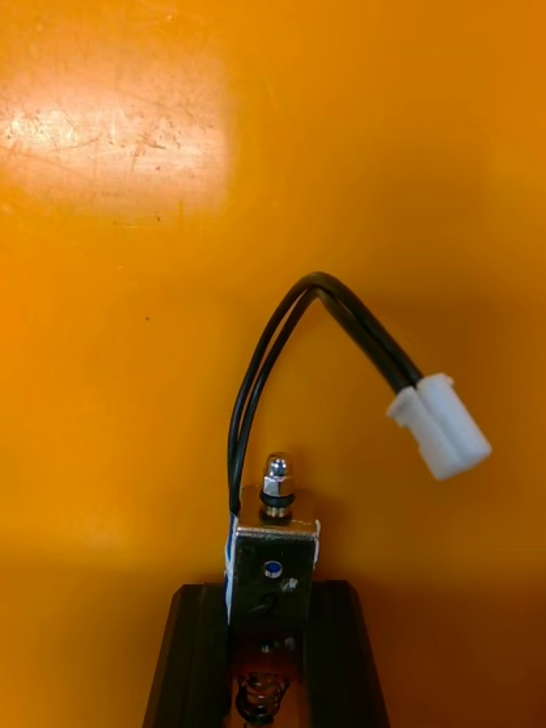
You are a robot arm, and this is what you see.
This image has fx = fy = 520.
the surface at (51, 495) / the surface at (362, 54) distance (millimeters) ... 95
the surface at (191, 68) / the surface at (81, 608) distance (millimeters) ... 102
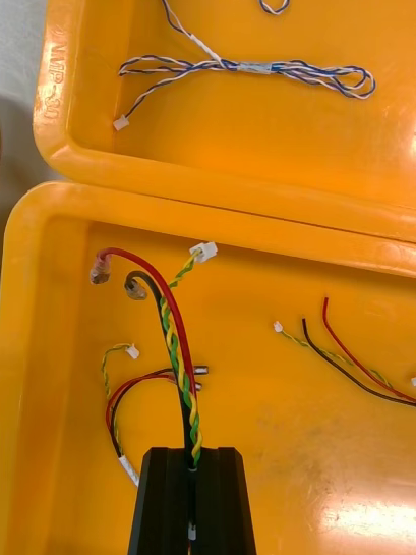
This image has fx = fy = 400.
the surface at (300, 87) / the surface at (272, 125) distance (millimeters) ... 26
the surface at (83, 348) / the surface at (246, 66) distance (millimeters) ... 194
